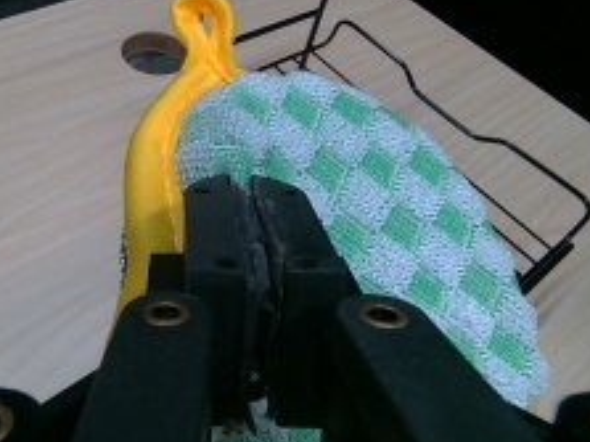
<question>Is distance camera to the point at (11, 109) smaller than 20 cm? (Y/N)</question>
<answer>N</answer>
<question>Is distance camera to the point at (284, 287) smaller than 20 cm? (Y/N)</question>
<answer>Y</answer>
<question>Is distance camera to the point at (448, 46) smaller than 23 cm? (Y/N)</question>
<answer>N</answer>
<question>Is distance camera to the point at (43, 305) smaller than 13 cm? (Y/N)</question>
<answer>N</answer>
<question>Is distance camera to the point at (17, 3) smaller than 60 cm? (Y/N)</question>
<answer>N</answer>
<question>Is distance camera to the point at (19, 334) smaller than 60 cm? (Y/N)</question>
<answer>Y</answer>
